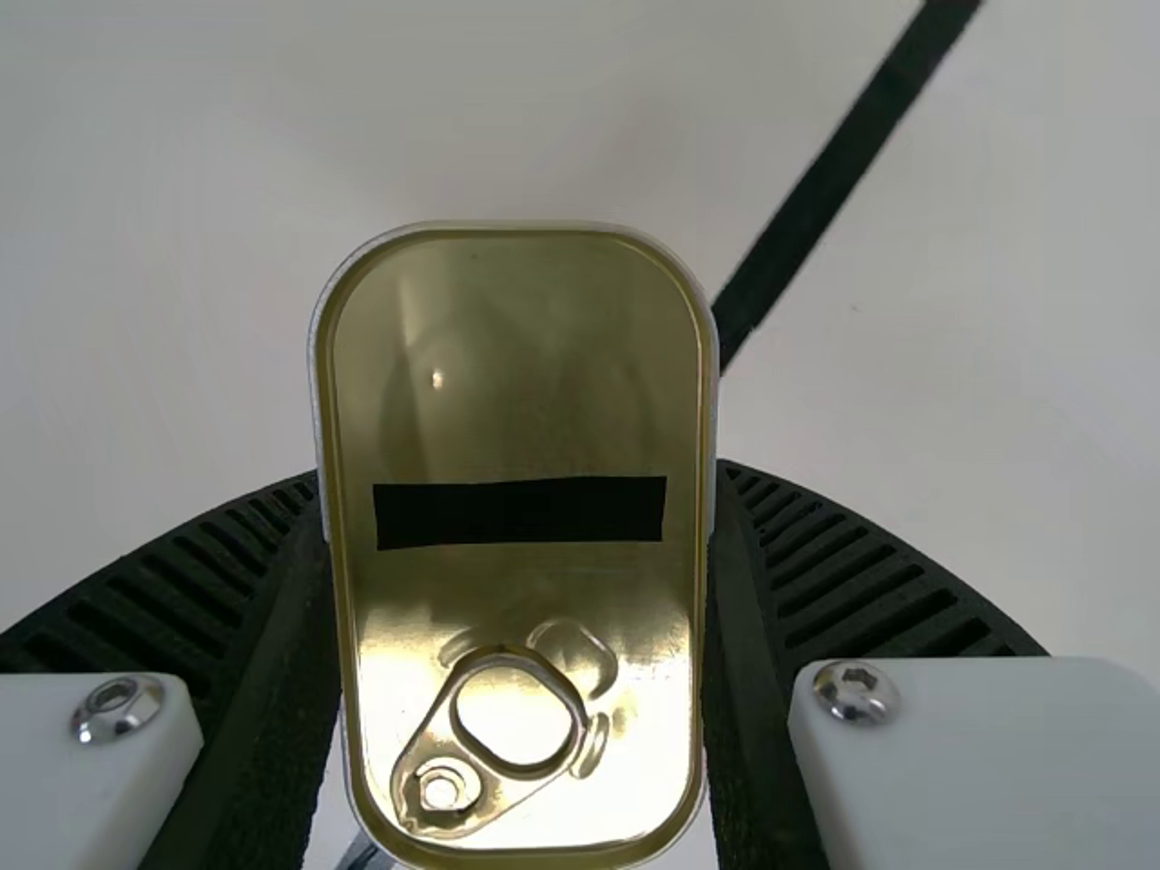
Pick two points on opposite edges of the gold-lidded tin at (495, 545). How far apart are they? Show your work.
Physical size: about 5.2 cm
Opposite edges: (330, 545), (705, 545)
Apparent size = 705 - 330 = 375 px
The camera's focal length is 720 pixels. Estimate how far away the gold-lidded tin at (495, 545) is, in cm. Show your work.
Depth = focal length * physical size / apparent size = 720 * 5.2 / 375 = 10.0 cm
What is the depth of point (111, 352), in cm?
23.8
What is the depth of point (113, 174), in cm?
23.4
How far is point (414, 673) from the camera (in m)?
0.101
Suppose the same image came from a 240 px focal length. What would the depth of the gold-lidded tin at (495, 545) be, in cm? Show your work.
Depth = focal length * physical size / apparent size = 240 * 5.2 / 375 = 3.3 cm
